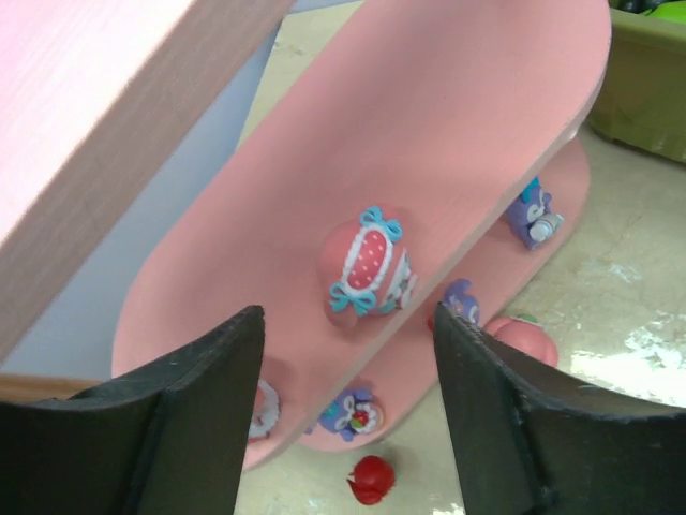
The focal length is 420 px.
1. Is the pink figurine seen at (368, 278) situated farther than 10 millimetres from the tips of the gripper's fingers, straight-line? True or false?
True.
2. Would the bottom board seen at (498, 267) remain out of reach after the fingertips travel 100 millimetres straight toward it? True or false?
True.
3. From the camera's view, is the gripper positioned to the right of the pink toy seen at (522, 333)? True or false?
False.
4. Is the pink figurine supposed to come closer to the camera or go farther from the camera to get to the pink toy?
Farther.
